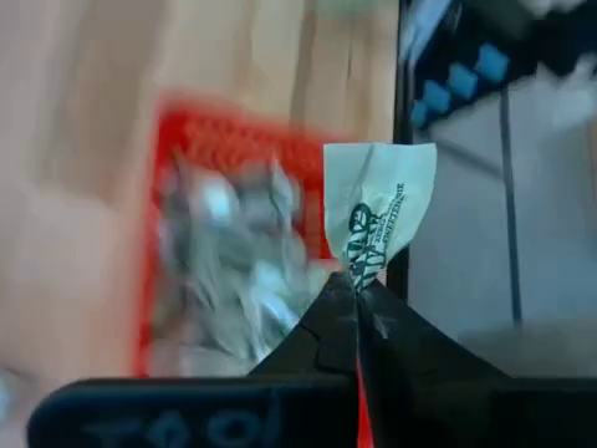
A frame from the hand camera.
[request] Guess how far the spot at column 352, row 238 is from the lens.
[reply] 99 mm or so.
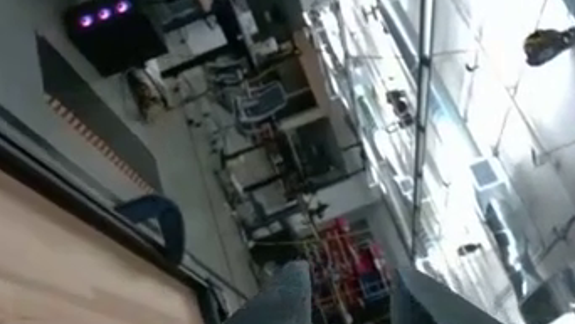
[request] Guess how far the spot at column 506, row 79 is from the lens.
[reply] 3942 mm or so.
